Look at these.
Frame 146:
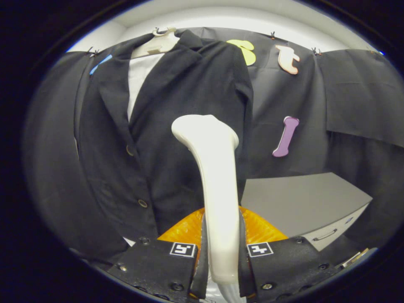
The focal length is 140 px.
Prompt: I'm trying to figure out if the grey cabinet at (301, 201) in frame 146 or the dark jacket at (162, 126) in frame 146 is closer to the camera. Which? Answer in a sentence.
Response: Depth-wise, of the grey cabinet at (301, 201) in frame 146 and the dark jacket at (162, 126) in frame 146, the nearer is the dark jacket.

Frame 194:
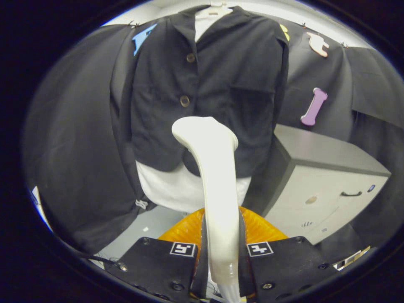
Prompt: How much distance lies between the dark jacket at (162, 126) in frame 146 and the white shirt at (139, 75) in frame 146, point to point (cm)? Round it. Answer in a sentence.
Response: The white shirt at (139, 75) in frame 146 lies at a distance from the dark jacket at (162, 126) in frame 146 of about 14 cm.

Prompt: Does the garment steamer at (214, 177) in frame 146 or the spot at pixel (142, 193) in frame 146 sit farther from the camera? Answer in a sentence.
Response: Of the garment steamer at (214, 177) in frame 146 and the spot at pixel (142, 193) in frame 146, the camera is farther from the spot at pixel (142, 193) in frame 146.

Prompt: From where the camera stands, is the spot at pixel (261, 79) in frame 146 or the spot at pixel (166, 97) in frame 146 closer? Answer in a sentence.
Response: Between the spot at pixel (166, 97) in frame 146 and the spot at pixel (261, 79) in frame 146, the nearer to the camera turns out to be the spot at pixel (166, 97) in frame 146.

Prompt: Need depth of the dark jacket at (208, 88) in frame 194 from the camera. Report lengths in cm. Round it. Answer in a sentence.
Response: The camera is separated from the dark jacket at (208, 88) in frame 194 by 26 cm.

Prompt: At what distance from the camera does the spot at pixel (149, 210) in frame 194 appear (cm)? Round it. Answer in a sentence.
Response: The spot at pixel (149, 210) in frame 194 has a depth from the camera of 116 cm.

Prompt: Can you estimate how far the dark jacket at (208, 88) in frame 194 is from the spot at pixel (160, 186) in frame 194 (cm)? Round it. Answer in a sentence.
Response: As the crow flies, the spot at pixel (160, 186) in frame 194 to the dark jacket at (208, 88) in frame 194 is 31 cm.

